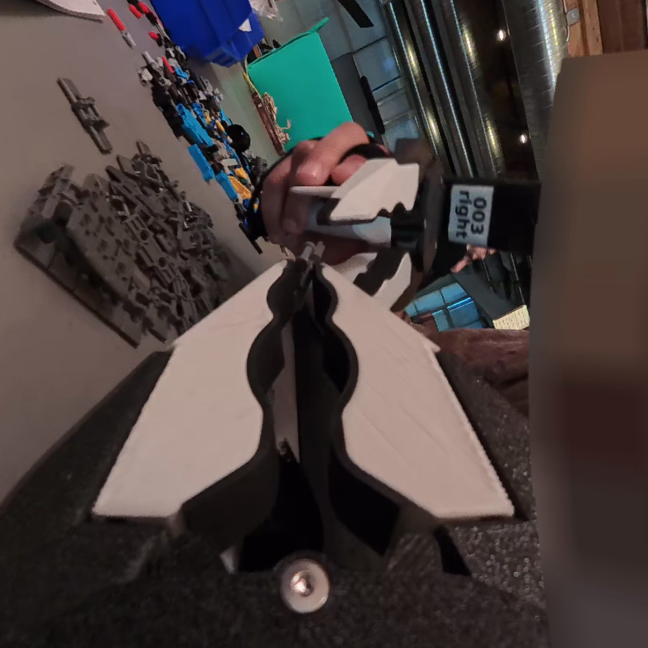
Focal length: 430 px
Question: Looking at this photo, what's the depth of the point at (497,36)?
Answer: 490 centimetres

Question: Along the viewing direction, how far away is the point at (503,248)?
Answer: 28 centimetres

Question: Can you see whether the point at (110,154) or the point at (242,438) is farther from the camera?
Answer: the point at (110,154)

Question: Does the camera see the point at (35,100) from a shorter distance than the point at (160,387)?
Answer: no

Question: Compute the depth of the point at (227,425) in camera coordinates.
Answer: 8 centimetres

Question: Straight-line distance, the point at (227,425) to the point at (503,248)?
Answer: 25 centimetres

